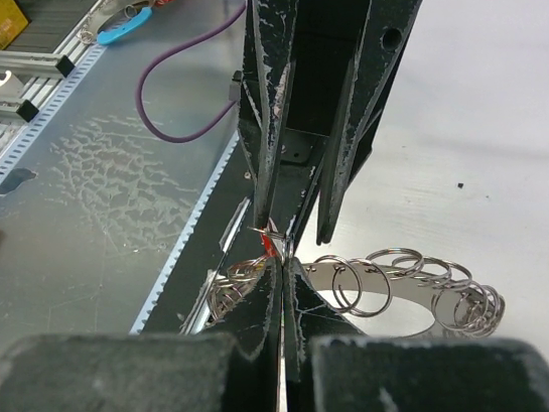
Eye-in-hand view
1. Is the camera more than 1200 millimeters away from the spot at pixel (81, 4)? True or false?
True
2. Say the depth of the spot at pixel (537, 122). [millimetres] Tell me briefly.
I'd estimate 427 millimeters.
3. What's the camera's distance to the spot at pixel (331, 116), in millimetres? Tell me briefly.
Roughly 199 millimeters from the viewpoint.
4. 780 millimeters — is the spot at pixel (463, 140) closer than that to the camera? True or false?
True
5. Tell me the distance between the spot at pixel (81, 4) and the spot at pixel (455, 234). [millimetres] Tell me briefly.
2979 millimeters
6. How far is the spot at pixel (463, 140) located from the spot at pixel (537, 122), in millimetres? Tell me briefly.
About 81 millimeters apart.
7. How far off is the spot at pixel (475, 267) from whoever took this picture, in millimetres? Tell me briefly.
About 364 millimeters.
